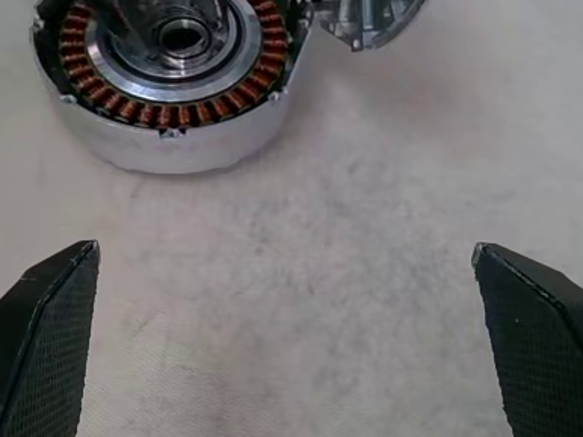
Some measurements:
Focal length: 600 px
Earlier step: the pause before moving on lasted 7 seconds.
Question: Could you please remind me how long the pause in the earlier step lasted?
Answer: 7 seconds

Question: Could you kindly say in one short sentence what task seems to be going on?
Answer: The robot or hand-held gripper seems to be working on putting together or taking apart a motor.

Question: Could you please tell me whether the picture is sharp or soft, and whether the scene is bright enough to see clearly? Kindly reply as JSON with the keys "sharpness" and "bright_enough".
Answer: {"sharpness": "soft", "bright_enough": true}

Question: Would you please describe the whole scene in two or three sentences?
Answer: A round, silver-coloured motor part with a ring of copper-coloured windings sits at the top left on a pale, mottled surface, with another shiny metallic piece beside it at the top edge. Two dark, textured gripper fingers reach in from the lower left and right. The surface between the fingers is empty.

Question: Determine whether the point near (118, 61) is positioned at a distance of less than 13 centimetres from the camera.
Answer: No

